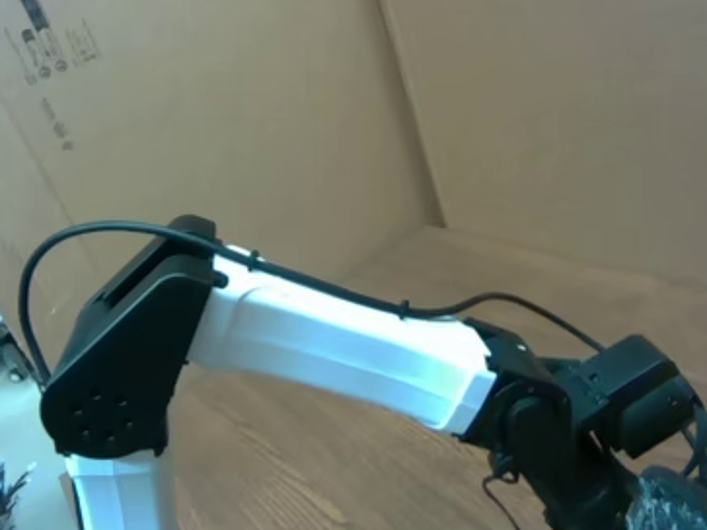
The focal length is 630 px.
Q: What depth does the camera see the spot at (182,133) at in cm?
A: 98.6
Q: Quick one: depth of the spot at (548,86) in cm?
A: 88.5
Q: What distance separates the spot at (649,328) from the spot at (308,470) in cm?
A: 46.5
